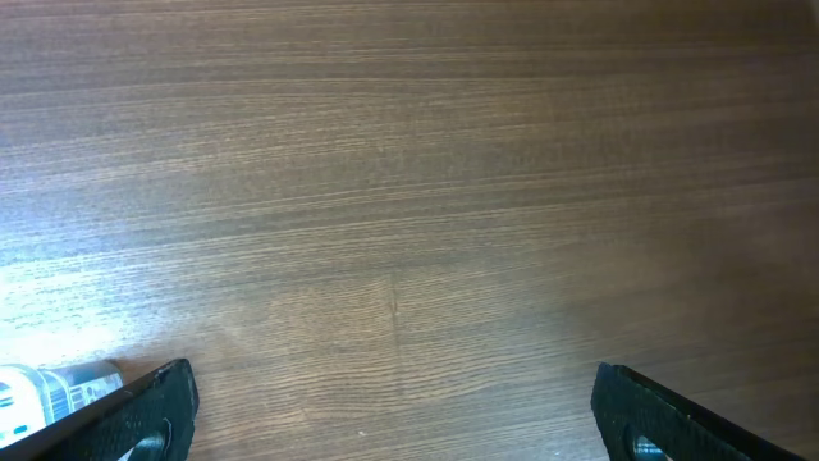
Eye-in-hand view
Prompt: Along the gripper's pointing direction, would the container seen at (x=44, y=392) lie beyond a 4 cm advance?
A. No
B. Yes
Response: B

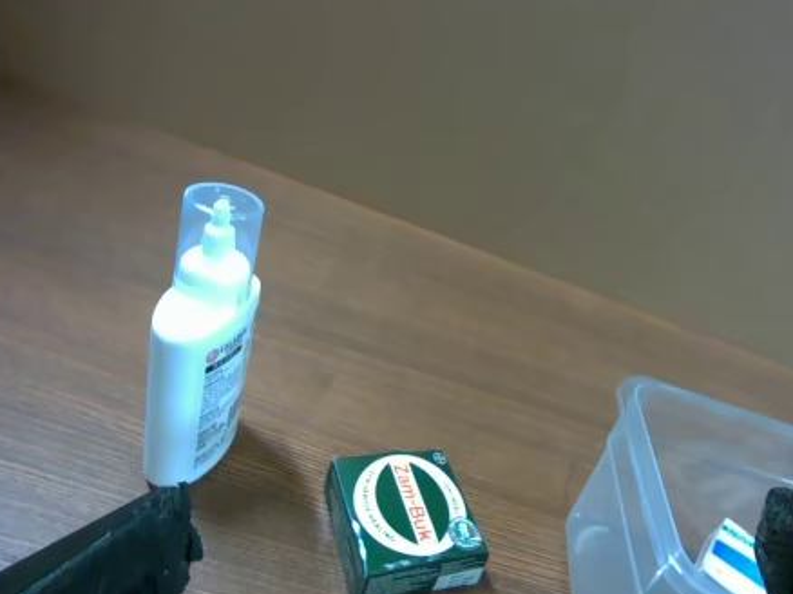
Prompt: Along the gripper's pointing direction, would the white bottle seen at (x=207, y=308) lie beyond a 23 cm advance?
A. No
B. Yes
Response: A

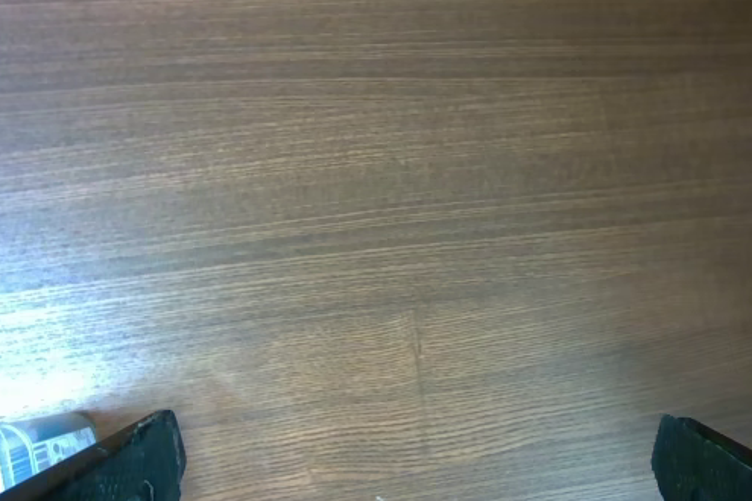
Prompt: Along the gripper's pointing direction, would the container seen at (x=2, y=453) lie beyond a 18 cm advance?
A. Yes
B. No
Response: B

